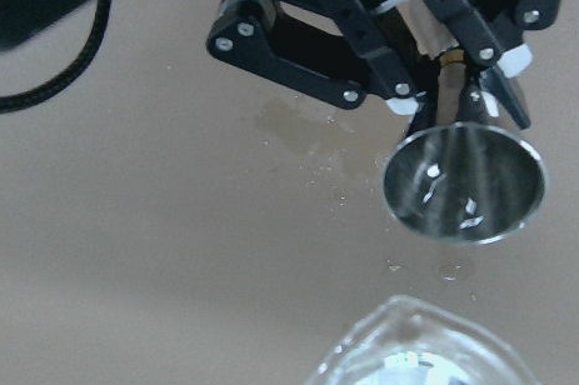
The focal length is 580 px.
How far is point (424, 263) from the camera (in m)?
0.471
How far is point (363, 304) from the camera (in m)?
0.493
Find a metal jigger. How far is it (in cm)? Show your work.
Pixel: (464, 181)
Edge pixels: (383, 182), (545, 182)
Size in pixels = 545 - 383 = 162 px
Actual size ≈ 4.7 cm
Distance = focal length * actual size / size in pixels = 580 * 4.7 / 162 = 16.8 cm
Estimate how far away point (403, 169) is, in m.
0.172
